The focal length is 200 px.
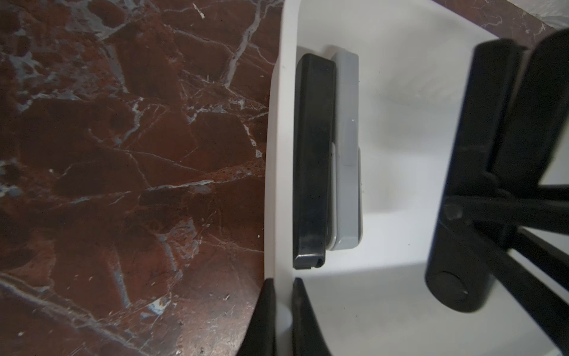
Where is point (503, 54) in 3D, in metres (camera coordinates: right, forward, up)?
(0.101, 0.091, 0.053)

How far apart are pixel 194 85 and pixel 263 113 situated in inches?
2.14

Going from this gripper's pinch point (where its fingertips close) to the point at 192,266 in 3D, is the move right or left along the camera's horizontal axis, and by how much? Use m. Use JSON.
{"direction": "left", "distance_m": 0.064}

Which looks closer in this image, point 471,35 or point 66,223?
point 66,223

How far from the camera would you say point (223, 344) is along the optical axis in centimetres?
14.4

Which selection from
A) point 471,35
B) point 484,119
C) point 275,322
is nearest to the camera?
point 275,322

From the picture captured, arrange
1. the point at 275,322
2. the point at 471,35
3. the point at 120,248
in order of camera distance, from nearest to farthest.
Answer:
the point at 275,322 → the point at 120,248 → the point at 471,35

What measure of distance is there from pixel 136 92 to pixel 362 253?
0.22m

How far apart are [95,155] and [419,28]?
0.787 ft

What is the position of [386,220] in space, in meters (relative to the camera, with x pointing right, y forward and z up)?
(0.103, 0.198, -0.041)

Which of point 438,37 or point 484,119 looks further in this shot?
point 438,37

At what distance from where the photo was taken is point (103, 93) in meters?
0.13

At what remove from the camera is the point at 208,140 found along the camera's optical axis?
0.493 feet

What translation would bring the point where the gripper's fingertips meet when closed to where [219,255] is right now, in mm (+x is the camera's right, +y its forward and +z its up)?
(-47, 52, -4)

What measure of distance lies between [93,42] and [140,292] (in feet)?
0.51

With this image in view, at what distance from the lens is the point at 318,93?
0.14m

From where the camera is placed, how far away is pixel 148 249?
133 millimetres

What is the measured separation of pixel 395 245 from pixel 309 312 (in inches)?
6.54

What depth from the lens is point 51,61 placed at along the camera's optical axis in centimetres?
12.1

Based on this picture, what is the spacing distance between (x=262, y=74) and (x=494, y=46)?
14.1 cm

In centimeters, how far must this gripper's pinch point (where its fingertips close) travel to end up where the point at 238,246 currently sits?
6.6

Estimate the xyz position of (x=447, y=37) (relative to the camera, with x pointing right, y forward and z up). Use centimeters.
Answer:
(12.8, 15.6, 10.2)

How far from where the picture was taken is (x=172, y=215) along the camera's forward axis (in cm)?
13.8

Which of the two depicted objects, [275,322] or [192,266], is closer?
[275,322]

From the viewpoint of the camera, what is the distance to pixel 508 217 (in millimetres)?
92

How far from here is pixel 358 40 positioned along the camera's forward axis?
0.15m

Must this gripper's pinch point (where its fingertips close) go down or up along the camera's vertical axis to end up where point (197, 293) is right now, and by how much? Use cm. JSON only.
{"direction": "down", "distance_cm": 2.7}
